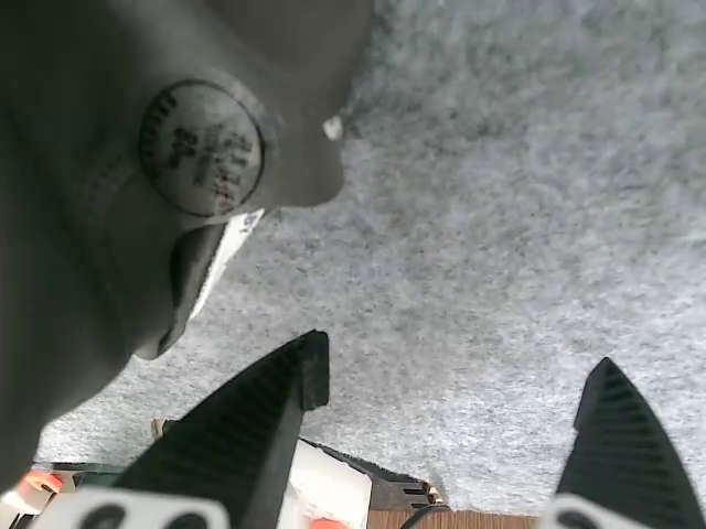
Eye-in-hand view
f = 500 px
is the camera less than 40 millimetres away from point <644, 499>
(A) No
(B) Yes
(A)
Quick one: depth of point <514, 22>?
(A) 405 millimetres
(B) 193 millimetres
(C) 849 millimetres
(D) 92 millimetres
(D)
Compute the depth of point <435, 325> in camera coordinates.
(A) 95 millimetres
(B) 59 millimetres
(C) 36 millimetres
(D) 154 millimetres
(D)
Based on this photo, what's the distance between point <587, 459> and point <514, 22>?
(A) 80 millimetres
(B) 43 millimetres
(A)
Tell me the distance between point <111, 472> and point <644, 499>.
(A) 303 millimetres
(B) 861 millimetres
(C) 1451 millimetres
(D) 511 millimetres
(A)
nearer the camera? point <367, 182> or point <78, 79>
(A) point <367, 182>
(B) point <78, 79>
(B)
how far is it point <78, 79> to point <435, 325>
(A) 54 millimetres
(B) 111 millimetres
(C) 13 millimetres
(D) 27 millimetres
(B)
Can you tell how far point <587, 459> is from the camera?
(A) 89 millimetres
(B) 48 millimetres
(A)
